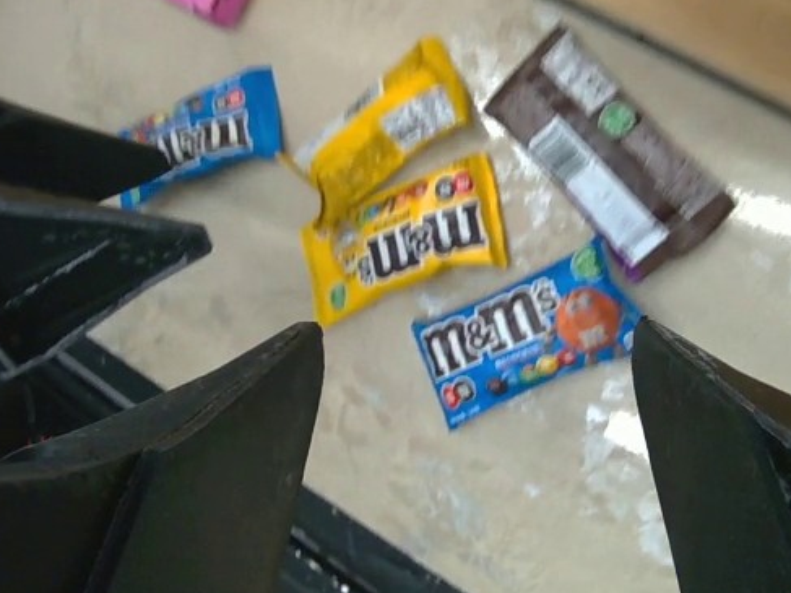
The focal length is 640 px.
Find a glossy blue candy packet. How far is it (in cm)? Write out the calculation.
Location: (525, 332)
Endpoints: (432, 381), (621, 291)
Size in pixels = √((621 - 432)² + (381 - 291)²) = 209 px
True size ≈ 11.2 cm
Distance from the camera = focal length × true size / size in pixels = 640 × 11.2 / 209 = 34.3 cm
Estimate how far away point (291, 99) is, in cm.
41.8
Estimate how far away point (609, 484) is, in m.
0.32
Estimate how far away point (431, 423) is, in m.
0.36
